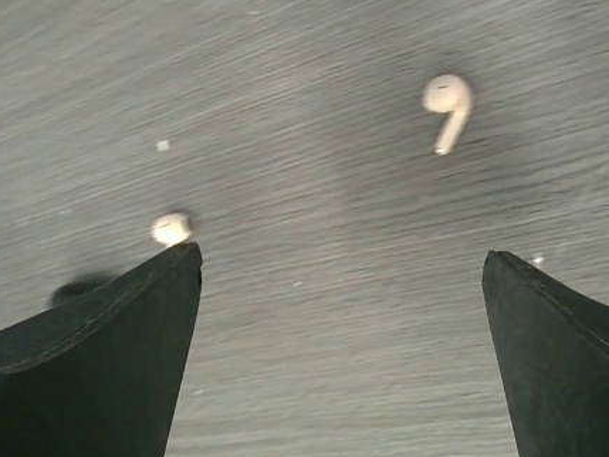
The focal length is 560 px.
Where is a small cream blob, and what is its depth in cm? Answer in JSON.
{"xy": [172, 229], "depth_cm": 27.3}
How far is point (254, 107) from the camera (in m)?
0.26
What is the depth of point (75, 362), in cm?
8.4
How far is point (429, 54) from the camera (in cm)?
22.6
